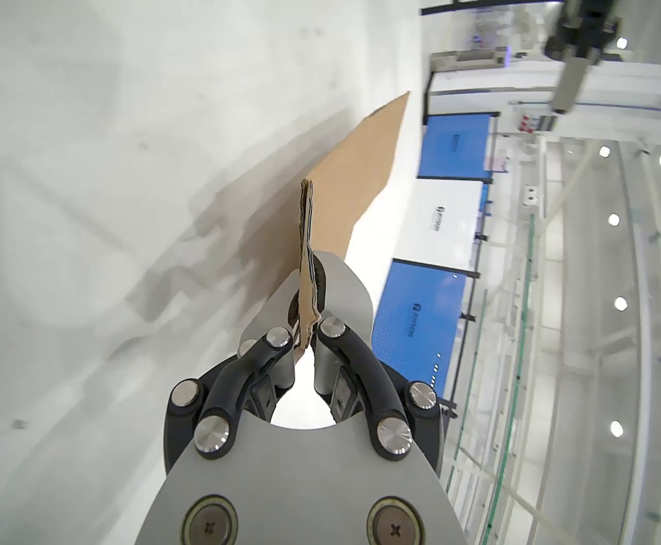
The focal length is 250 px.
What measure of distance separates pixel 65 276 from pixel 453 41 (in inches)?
187.06

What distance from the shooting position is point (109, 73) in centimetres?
7.2

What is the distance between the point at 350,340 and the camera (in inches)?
3.18

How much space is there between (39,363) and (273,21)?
0.179 m

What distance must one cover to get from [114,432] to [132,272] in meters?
0.065

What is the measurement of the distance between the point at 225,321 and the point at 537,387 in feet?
15.492

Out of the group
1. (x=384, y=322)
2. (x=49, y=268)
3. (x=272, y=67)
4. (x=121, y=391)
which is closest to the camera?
(x=49, y=268)

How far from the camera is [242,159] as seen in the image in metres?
0.125

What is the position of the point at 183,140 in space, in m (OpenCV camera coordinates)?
(-0.053, -0.049, 0.098)

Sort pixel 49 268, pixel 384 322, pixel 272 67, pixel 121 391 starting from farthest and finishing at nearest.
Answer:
pixel 384 322 → pixel 272 67 → pixel 121 391 → pixel 49 268

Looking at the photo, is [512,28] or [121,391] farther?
[512,28]

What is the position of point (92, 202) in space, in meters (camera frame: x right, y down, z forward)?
(-0.070, -0.020, 0.077)

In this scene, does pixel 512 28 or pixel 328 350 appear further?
pixel 512 28

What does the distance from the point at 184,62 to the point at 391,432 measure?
140mm

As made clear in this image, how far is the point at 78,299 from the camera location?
78 mm

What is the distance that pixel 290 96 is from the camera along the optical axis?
14.6 centimetres

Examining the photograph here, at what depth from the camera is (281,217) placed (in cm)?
16.0

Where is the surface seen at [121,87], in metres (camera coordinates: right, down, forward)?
(-0.063, -0.057, 0.076)

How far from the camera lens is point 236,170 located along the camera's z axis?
4.84 inches

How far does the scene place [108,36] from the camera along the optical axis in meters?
0.069

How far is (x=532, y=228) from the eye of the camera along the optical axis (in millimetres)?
3604

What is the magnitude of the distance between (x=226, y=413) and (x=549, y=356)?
15.835 ft

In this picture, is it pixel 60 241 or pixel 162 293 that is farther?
pixel 162 293
